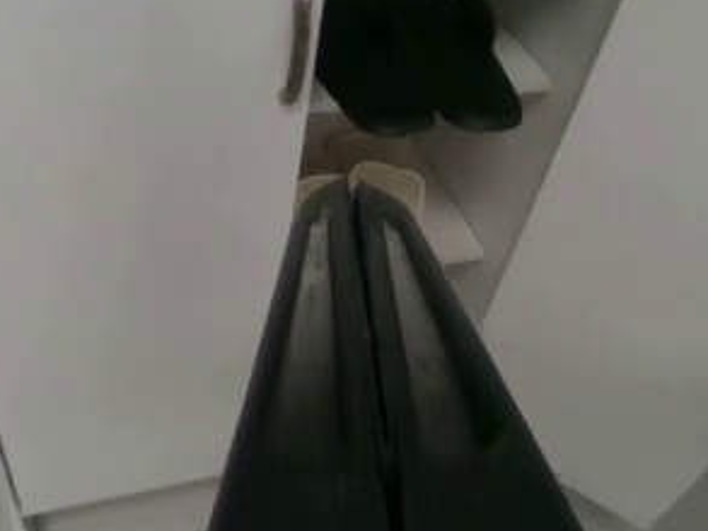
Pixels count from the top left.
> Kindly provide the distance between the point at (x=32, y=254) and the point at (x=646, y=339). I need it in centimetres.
Just about 48.9 centimetres.
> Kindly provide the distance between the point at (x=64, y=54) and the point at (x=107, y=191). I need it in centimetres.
Just about 9.8 centimetres.
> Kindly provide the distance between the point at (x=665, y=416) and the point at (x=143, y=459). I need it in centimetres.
Just about 46.2 centimetres.
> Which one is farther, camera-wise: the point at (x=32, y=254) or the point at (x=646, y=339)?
The point at (x=646, y=339), I'd say.
